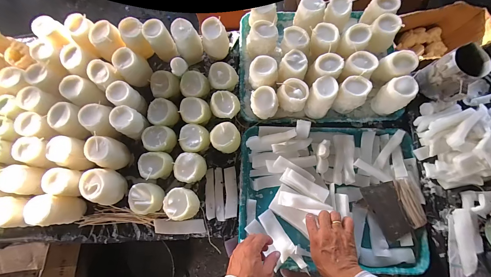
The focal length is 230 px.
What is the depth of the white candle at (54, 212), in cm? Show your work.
Endpoints: (22, 210), (86, 210)
True span ≈ 14.3 cm
Span in the image = 86 - 22 = 64 px
Distance = focal length * true span / span in the image = 230 * 14.3 / 64 = 51.4 cm
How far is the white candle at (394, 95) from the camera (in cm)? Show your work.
Endpoints: (373, 111), (415, 80)
True span ≈ 13.3 cm
Span in the image = sqrt((415 - 373)^2 + (111 - 80)^2) = 52 px
Distance = focal length * true span / span in the image = 230 * 13.3 / 52 = 58.8 cm
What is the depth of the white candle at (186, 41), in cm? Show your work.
Endpoints: (178, 17), (196, 63)
True span ≈ 13.6 cm
Span in the image = sqrt((196 - 178)^2 + (63 - 17)^2) = 49 px
Distance = focal length * true span / span in the image = 230 * 13.6 / 49 = 63.8 cm
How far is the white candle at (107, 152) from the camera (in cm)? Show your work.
Endpoints: (83, 146), (131, 158)
True span ≈ 12.2 cm
Span in the image = sqrt((131 - 83)^2 + (158 - 146)^2) = 49 px
Distance = focal length * true span / span in the image = 230 * 12.2 / 49 = 57.3 cm
